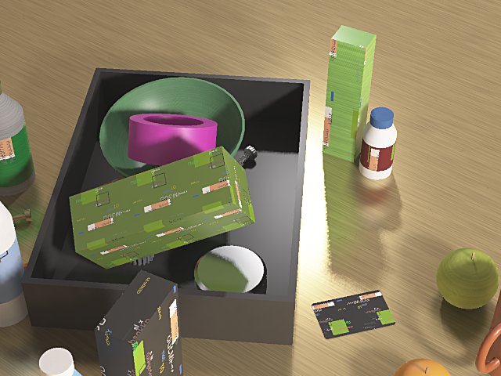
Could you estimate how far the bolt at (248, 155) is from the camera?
Close to 129.5 cm.
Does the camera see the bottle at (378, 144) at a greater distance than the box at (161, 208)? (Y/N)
Y
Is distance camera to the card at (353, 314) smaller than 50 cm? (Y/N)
N
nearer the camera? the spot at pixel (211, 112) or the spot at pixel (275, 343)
The spot at pixel (275, 343), it seems.
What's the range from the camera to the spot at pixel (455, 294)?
Maybe 108.6 cm.
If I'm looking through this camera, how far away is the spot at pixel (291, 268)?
The depth is 106.5 cm.
